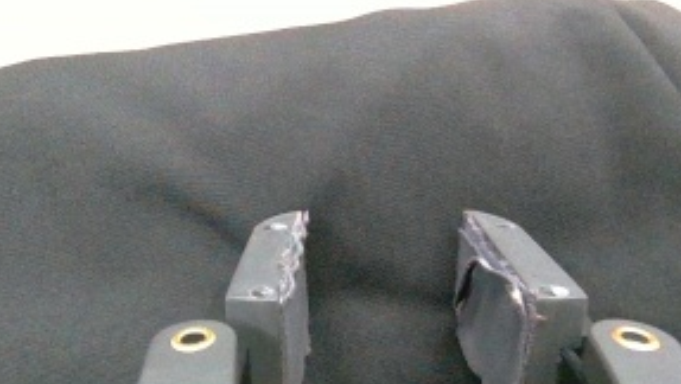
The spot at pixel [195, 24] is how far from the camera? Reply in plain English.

The z-distance from the camera to the spot at pixel [195, 24] is 24.1 cm.

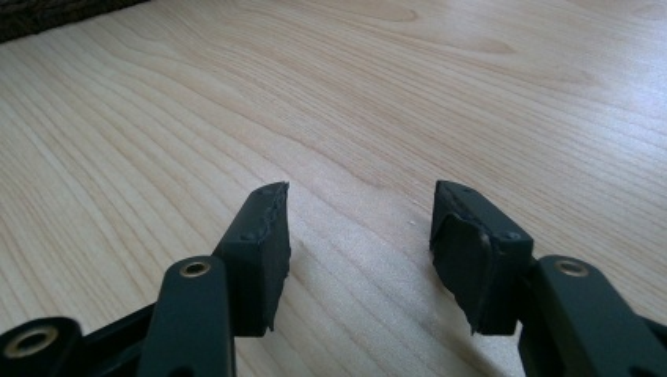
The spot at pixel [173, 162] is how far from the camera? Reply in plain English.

The z-distance from the camera to the spot at pixel [173, 162] is 18.7 cm.

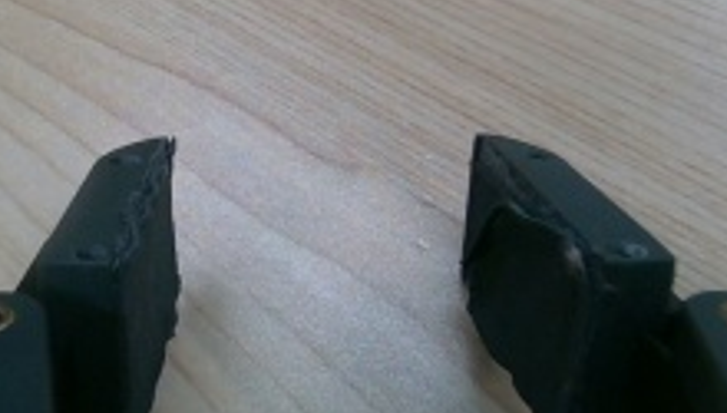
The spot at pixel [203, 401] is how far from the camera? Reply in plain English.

The z-distance from the camera to the spot at pixel [203, 401] is 10.6 cm.

